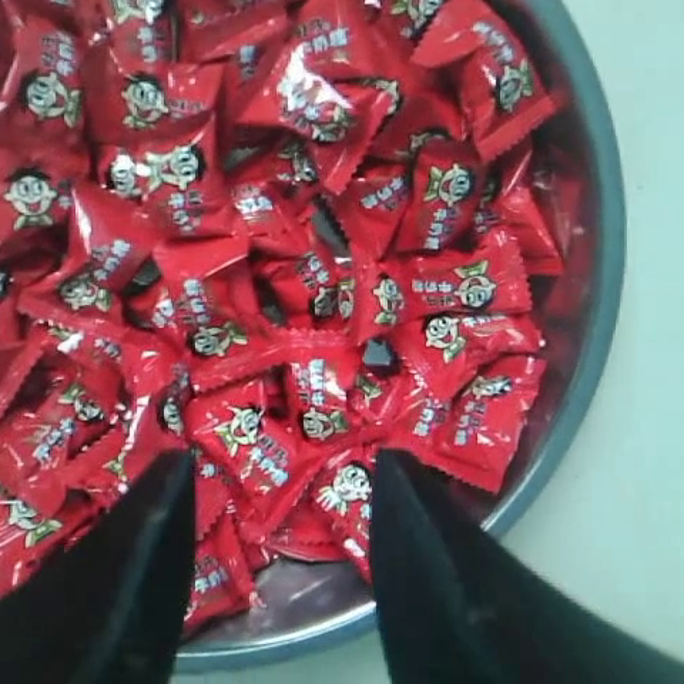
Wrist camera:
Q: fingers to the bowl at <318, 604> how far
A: 4.4 inches.
